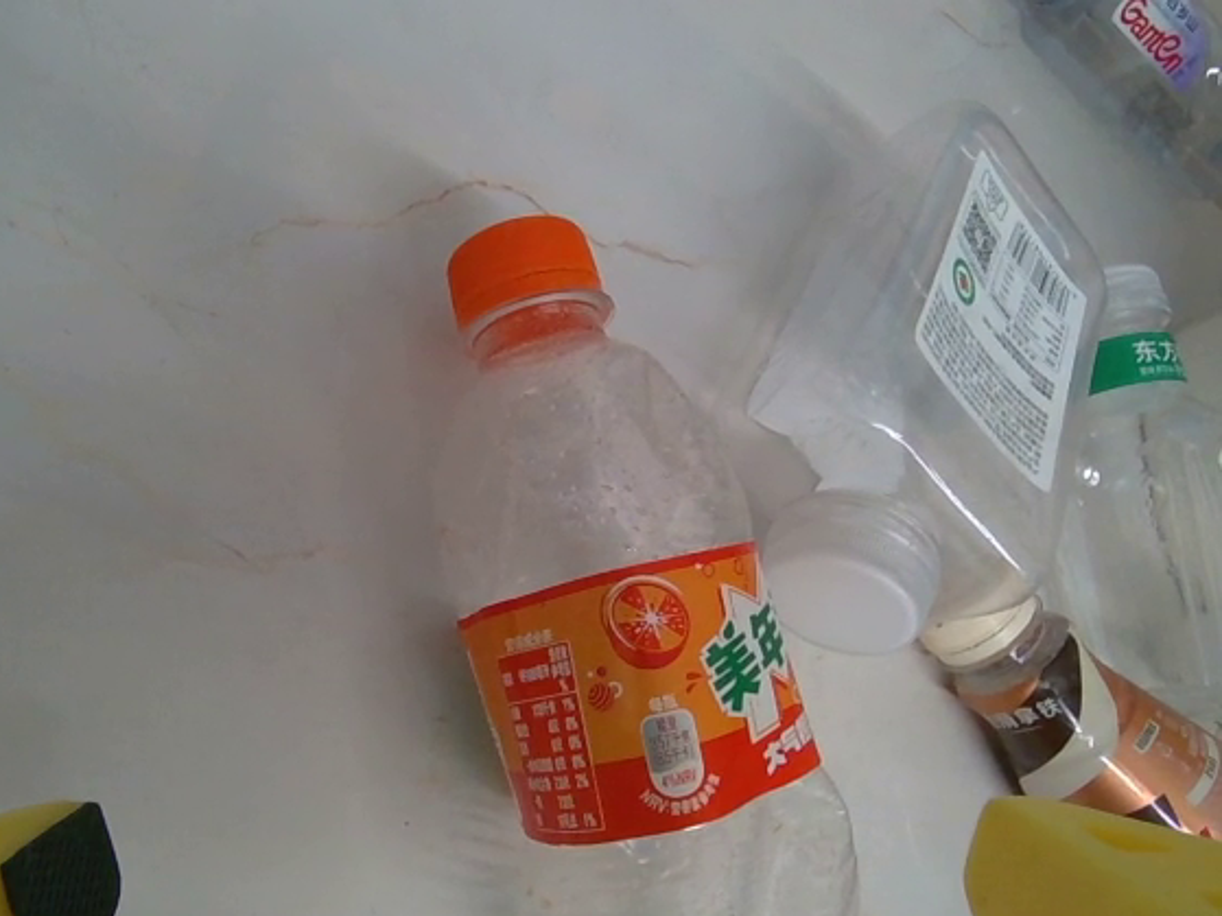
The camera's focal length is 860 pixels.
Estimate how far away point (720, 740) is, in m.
0.135
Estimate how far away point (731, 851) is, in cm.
13.4
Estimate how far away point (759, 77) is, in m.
0.287
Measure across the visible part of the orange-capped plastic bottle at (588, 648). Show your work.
Physical size ≈ 5.3 cm
Opposite edges: (474, 671), (773, 613)
Size in the image = sqrt((773 - 474)^2 + (671 - 613)^2) = 305 px
